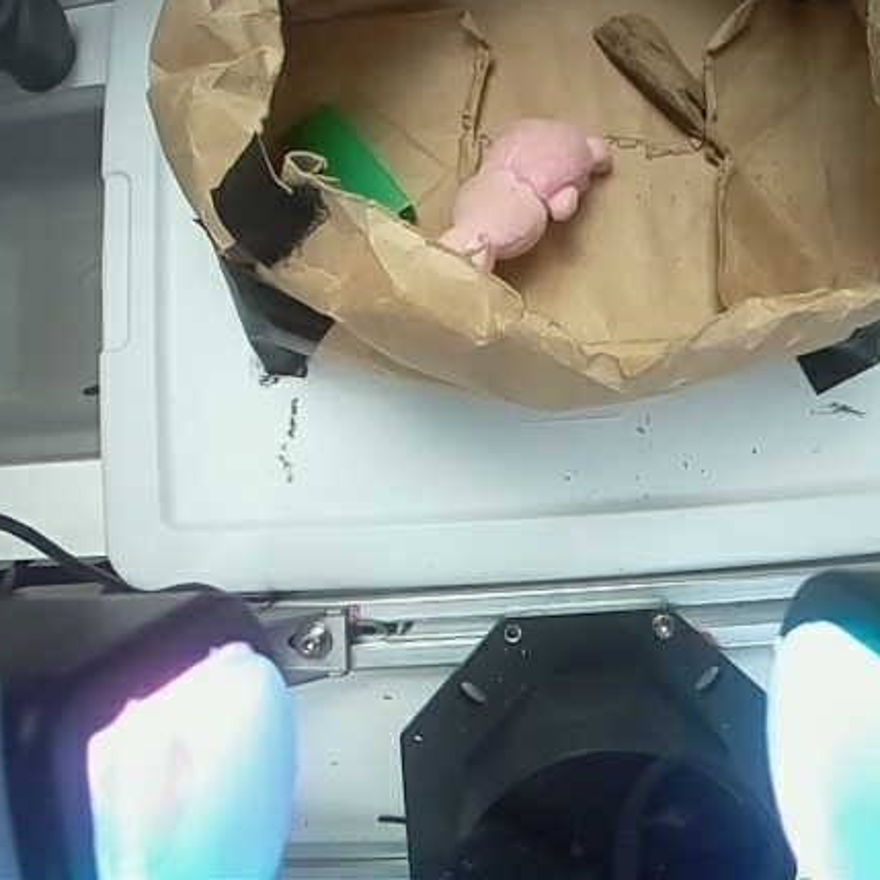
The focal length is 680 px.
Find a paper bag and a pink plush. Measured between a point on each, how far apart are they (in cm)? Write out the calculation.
Paper bag: at (731, 249), depth: about 28.6 cm
Pink plush: at (534, 173), depth: about 25.7 cm
Gap in the image plane: about 8.8 cm
Depth gap = 28.6 - 25.7 = 2.9 cm
Straight-line distance = sqrt(gap in the image plane^2 + depth gap^2) = sqrt(8.8^2 + 2.9^2) = 9.3 cm
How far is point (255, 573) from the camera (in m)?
0.286
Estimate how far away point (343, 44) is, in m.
0.302
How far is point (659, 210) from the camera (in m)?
0.293
